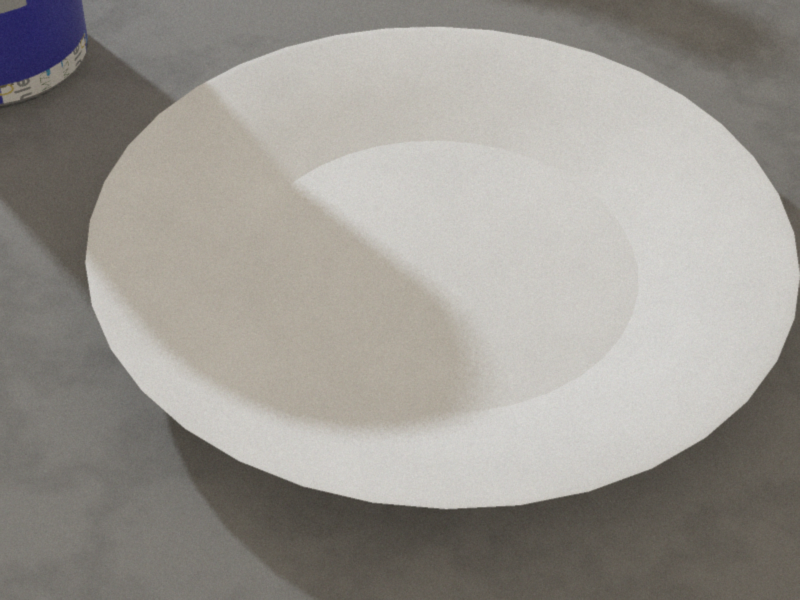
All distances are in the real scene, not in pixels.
From pixel x=431, y=220 to pixel x=372, y=387 it is 80 mm.
Of pixel x=372, y=387 and pixel x=362, y=139, the more remote from the camera is pixel x=362, y=139.
Measured from the camera, the plate @ x=442, y=267 is 493 mm away.
Looking through the camera, pixel x=317, y=593 is about 405 mm away.
Measured in 3D, the distance from the plate @ x=442, y=267 to pixel x=681, y=105 is 112 mm.
The real-world distance between pixel x=362, y=139 and pixel x=317, y=593 is approximately 192 mm.
Relative to the camera, pixel x=681, y=105 is deeper than pixel x=456, y=379 by 75 mm.
